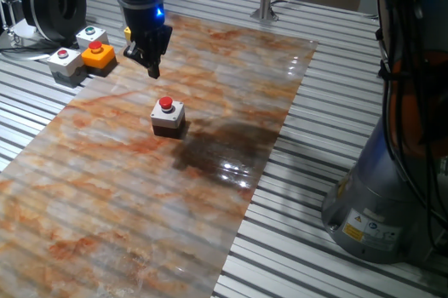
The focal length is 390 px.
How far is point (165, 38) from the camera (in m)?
0.804
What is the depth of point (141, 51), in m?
0.785
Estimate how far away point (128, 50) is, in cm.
74.2
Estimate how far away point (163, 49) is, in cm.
81.0
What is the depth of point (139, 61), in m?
0.758
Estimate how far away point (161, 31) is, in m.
0.766
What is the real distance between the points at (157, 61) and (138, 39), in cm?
8.8
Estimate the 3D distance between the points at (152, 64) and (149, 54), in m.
0.026
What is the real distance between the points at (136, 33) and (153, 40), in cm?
4.1
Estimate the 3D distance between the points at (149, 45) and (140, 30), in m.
0.043
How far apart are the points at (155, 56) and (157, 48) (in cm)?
2.6
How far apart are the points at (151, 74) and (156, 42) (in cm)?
7.1
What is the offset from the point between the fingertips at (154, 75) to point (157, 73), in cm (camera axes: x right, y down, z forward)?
0.6, -0.3, -0.3
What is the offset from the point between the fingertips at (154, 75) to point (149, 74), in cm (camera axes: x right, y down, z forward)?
-0.9, 0.1, -1.6
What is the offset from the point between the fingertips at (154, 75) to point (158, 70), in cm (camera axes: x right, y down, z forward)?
1.1, -0.8, -1.4
